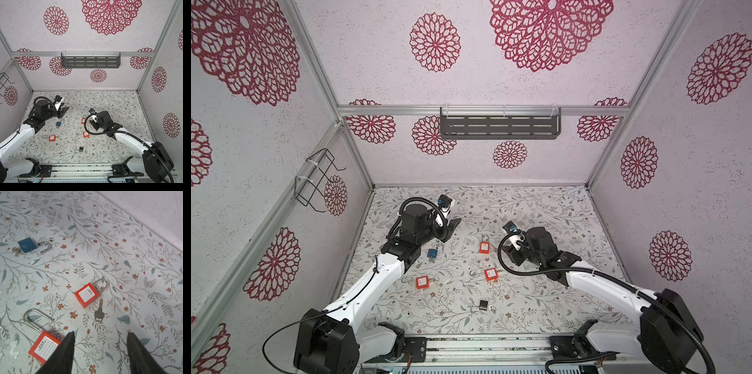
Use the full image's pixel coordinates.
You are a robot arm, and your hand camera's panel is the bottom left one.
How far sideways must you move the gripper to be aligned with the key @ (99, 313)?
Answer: 0.2 cm left
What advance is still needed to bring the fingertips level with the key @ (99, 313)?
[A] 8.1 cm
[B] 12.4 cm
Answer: B
